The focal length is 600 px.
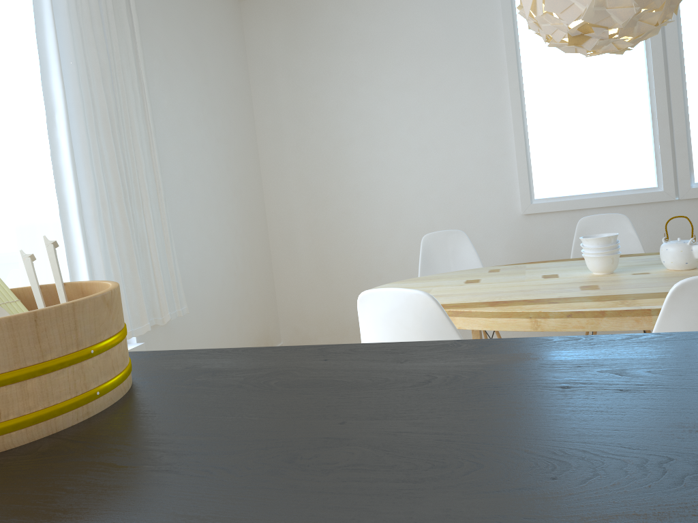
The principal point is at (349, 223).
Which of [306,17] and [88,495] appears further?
[306,17]

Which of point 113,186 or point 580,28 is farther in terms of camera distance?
point 113,186

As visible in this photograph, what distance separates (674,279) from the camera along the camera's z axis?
7.22ft

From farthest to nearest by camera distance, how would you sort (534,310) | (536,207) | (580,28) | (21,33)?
1. (536,207)
2. (21,33)
3. (580,28)
4. (534,310)

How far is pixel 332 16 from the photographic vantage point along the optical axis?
4353 millimetres

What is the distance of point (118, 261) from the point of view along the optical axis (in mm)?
2802

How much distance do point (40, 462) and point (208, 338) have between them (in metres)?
3.18

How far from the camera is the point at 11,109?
101 inches

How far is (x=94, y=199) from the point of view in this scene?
2.70 m

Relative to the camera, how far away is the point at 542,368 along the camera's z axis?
69 centimetres

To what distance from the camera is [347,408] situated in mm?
636

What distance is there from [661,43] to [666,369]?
3680mm

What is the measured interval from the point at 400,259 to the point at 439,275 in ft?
4.67

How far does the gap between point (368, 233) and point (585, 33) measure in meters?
2.46

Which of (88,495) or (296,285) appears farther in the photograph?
(296,285)

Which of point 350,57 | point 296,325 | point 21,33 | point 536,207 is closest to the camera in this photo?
point 21,33

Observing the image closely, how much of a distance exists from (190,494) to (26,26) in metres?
2.77

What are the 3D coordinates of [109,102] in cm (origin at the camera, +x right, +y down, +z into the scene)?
(-114, -58, 287)

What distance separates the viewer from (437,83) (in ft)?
13.7

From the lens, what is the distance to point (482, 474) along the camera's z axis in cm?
46

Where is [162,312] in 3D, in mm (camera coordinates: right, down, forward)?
(-954, 455, 3088)

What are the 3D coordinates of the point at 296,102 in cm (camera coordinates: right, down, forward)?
(-39, -90, 449)

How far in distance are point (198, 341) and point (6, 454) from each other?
9.98 feet
